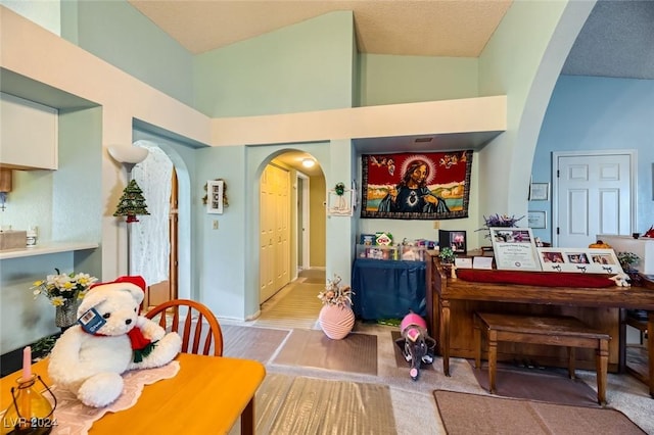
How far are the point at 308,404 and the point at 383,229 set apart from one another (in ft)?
7.88

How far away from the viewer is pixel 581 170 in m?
3.62

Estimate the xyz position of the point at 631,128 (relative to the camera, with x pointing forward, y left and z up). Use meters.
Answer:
(3.52, -3.87, 1.14)

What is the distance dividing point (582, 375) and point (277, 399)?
7.96 ft

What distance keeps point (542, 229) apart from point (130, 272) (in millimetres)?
4848

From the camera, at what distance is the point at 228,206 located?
3.28m

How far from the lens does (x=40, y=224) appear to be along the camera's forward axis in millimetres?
2094

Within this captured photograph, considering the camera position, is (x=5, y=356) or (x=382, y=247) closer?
(x=5, y=356)

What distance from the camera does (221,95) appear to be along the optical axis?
3.41m

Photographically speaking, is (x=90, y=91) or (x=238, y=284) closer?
(x=90, y=91)

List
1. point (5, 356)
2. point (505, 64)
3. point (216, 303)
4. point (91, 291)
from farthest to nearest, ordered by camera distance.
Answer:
1. point (216, 303)
2. point (505, 64)
3. point (5, 356)
4. point (91, 291)

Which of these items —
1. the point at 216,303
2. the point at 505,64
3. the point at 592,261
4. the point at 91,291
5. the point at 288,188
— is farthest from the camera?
the point at 288,188

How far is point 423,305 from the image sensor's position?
10.2 feet

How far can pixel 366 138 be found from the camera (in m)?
3.02

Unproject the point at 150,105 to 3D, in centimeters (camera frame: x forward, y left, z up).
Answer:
(250, 160, 101)

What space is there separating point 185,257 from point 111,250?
116 cm

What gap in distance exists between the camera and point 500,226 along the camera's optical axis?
7.98ft

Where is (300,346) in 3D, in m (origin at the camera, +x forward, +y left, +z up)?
(2.69, 0.25, -1.26)

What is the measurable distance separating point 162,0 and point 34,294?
2724 mm

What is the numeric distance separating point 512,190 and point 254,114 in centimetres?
291

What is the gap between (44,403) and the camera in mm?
725

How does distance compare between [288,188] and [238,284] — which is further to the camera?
[288,188]

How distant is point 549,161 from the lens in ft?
12.1
